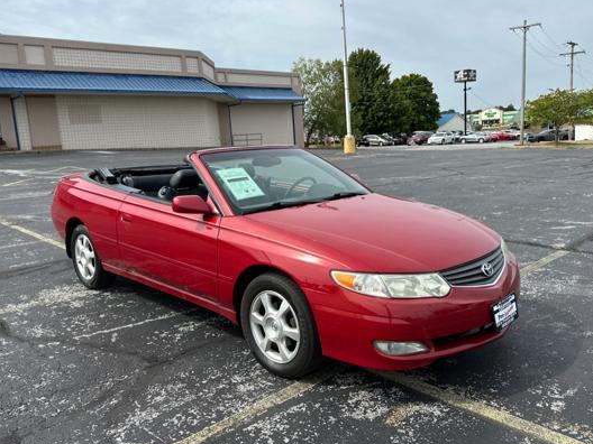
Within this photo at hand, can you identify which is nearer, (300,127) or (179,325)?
(179,325)

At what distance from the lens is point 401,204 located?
13.2 feet

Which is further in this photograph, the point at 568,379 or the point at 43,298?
the point at 43,298

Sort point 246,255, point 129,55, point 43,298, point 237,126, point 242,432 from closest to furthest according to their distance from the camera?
1. point 242,432
2. point 246,255
3. point 43,298
4. point 129,55
5. point 237,126

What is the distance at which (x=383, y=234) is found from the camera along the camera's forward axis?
3.22 metres

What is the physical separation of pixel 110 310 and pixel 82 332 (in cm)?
49

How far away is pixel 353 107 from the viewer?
66.6m

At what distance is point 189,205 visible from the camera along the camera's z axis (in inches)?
142

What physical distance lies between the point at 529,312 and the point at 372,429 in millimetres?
2171

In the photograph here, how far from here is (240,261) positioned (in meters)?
3.33

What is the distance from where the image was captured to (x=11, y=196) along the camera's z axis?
41.0ft

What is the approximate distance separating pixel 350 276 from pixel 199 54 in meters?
34.4

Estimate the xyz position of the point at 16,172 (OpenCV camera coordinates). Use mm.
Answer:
(-9978, -1781, 18790)

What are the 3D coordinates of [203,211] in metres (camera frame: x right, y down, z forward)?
(-0.64, -0.07, 3.63)

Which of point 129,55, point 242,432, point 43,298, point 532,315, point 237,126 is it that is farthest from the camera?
point 237,126

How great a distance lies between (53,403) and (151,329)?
43.9 inches

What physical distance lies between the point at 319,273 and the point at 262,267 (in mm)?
489

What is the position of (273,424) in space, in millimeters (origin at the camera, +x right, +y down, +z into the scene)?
(-122, 1073, 2776)

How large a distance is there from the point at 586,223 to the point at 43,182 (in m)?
14.2

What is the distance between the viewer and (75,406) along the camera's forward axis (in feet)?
9.99

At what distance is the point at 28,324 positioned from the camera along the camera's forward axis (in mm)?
4325

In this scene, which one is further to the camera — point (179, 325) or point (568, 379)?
point (179, 325)

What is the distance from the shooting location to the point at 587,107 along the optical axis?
38657 mm
